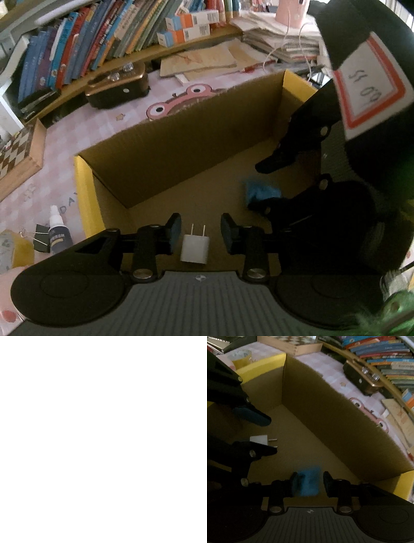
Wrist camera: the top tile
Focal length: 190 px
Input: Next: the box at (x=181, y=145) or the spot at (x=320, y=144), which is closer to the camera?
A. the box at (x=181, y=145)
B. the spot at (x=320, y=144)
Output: B.
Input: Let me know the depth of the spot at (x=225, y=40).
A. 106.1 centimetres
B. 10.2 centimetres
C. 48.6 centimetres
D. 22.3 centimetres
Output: C.
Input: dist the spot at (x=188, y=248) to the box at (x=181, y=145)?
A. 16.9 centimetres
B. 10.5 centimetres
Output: B.
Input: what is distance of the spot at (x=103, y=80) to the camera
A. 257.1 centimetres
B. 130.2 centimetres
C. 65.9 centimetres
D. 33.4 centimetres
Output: D.
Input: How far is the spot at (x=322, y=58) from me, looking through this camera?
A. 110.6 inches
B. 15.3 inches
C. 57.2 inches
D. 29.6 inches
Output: B.
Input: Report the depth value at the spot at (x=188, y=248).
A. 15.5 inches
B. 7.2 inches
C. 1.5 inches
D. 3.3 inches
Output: B.
